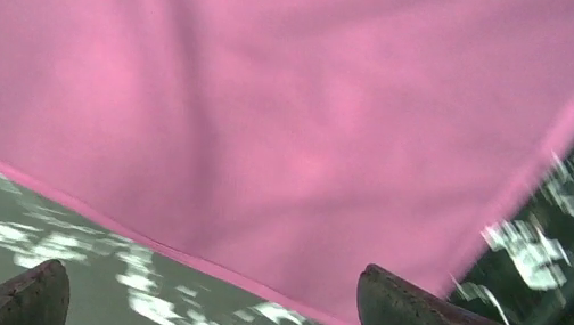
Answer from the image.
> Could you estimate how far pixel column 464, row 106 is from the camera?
Roughly 266 millimeters
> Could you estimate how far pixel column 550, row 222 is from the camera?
Roughly 296 millimeters
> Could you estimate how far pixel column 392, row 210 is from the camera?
Roughly 279 millimeters
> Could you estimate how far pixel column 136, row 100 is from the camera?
Roughly 239 millimeters
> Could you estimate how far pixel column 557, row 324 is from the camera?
Roughly 325 millimeters
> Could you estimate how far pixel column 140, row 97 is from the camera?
Roughly 239 millimeters
